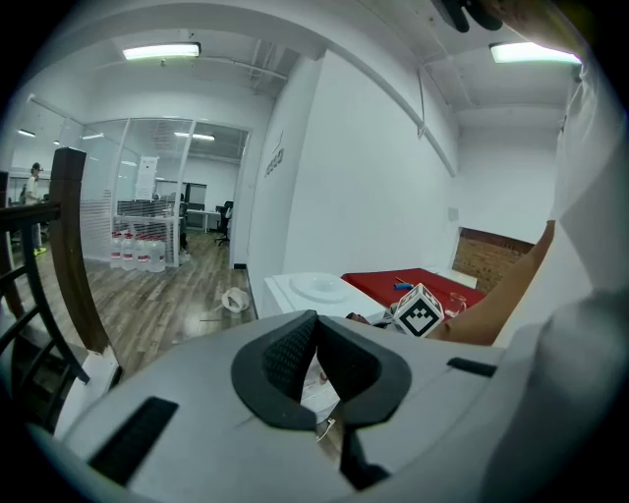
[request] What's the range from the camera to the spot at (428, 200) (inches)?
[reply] It's about 49 inches away.
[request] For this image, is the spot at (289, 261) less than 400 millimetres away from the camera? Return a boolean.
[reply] False
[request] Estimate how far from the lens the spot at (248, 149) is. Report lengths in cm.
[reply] Maybe 197 centimetres.
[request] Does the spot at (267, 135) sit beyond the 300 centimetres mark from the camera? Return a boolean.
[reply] False
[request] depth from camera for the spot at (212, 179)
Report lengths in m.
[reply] It's about 4.34 metres away.
